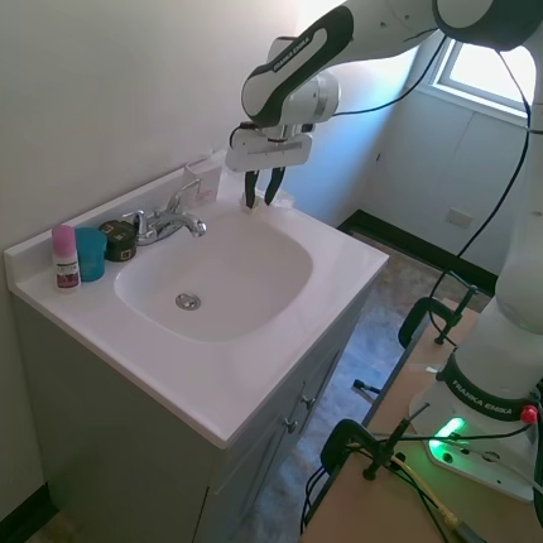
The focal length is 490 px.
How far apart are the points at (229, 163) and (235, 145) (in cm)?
4.0
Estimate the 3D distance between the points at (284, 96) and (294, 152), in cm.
26.7
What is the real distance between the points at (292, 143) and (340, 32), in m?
0.36
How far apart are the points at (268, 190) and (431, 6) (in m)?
0.54
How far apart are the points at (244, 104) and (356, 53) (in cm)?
21.7
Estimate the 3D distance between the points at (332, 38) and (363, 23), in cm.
4.3
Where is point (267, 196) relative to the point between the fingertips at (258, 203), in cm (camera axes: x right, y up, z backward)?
2.1, 1.8, -0.5
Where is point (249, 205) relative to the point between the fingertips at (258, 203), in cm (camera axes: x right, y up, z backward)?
-2.2, -0.8, 2.4
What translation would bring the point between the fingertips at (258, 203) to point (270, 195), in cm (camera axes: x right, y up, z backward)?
2.8, 1.8, 1.0
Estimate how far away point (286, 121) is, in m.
0.87
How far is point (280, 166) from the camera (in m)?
1.08
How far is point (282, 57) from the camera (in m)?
0.78
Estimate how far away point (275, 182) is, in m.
1.10
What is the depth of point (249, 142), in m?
0.99
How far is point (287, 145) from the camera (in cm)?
104.7
